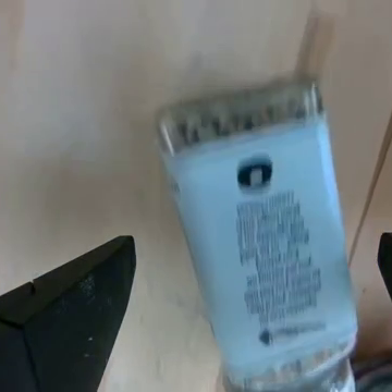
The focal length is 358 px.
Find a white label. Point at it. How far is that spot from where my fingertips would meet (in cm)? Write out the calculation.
Where the fingertips would meet: at (267, 254), depth: about 10.9 cm
White label: at (261, 235), depth: about 9.2 cm
Ahead = object depth - fingertip depth = 9.2 - 10.9 = -1.7 cm
Right of the fingertips: about -0.3 cm
Down from the fingertips: about -0.8 cm
Distance = sqrt(ahead^2 + right^2 + down^2) = sqrt((-1.7)^2 + (-0.3)^2 + (-0.8)^2) = 1.9 cm
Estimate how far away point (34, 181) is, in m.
0.116
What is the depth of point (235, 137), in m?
0.085
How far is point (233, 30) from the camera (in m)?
0.120
